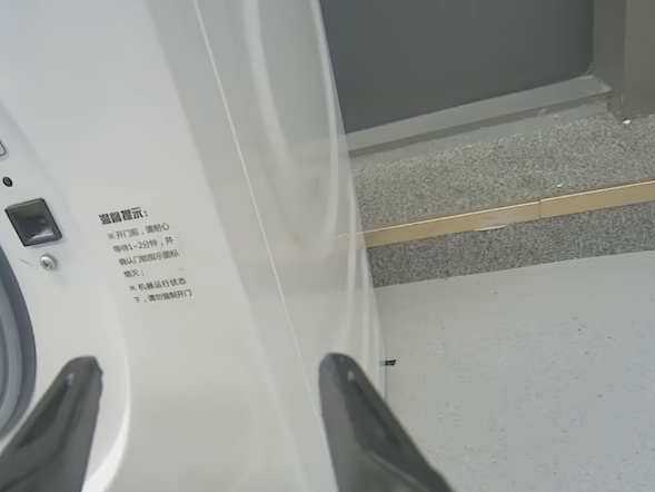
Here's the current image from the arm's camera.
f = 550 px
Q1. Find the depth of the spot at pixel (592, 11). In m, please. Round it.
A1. 1.02 m

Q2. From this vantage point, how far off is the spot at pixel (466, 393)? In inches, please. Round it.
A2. 30 in

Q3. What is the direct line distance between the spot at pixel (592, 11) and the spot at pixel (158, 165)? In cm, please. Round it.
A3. 100 cm

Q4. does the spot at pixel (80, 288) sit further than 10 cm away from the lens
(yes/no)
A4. yes

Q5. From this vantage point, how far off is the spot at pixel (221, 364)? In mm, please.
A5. 262 mm

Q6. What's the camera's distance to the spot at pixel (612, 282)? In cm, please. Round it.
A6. 89 cm

